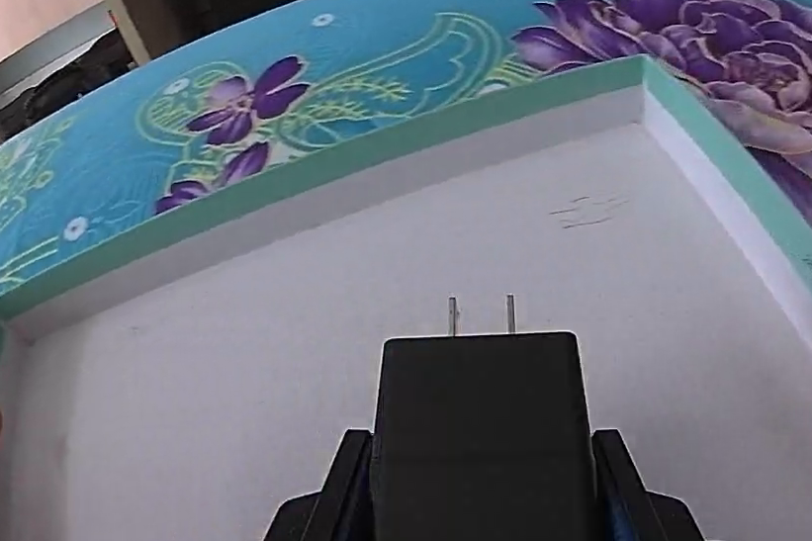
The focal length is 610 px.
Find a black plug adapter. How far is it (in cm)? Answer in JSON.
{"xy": [481, 466], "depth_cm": 9.5}
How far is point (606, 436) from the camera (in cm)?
10.3
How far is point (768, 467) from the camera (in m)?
0.146
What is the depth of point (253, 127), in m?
0.270
